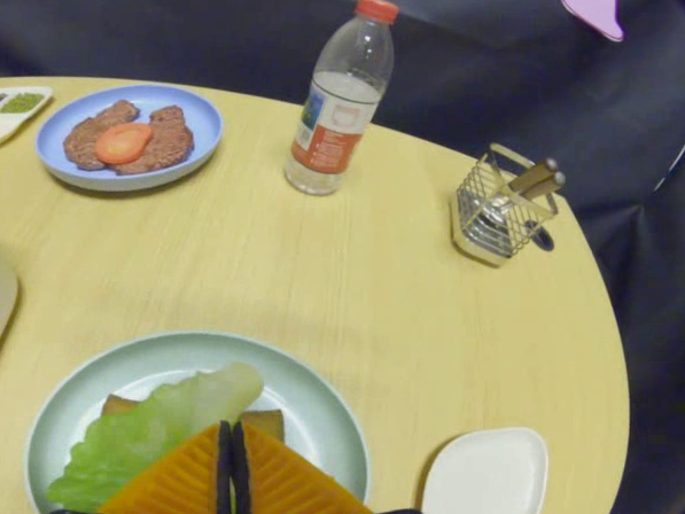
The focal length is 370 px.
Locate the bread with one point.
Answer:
(262, 422)

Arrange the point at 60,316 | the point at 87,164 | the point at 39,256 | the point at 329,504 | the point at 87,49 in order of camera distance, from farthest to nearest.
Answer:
the point at 87,49
the point at 87,164
the point at 39,256
the point at 60,316
the point at 329,504

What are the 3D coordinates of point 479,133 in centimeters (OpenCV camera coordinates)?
(29.2, -27.6, 67.2)

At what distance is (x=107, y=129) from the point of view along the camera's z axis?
31.2cm

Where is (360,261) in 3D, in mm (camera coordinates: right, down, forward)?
(17, 4, 340)

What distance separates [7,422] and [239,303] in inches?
7.84

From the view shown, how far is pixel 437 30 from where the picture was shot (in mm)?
493

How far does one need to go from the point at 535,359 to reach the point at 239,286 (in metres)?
0.313

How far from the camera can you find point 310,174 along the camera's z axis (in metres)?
0.352

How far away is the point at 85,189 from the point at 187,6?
1.375ft

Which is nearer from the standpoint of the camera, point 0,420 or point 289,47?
point 0,420

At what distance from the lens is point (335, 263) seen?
0.327 metres

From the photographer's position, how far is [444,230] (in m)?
0.418

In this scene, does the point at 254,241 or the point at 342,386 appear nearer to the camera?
the point at 342,386

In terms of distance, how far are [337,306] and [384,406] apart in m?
0.099

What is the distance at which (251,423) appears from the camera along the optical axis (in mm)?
194

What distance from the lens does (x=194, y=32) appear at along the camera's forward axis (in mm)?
463

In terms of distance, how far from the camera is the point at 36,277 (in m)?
0.210

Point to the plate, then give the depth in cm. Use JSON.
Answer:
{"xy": [331, 410], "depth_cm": 21.1}

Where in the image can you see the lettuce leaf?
[145, 428]
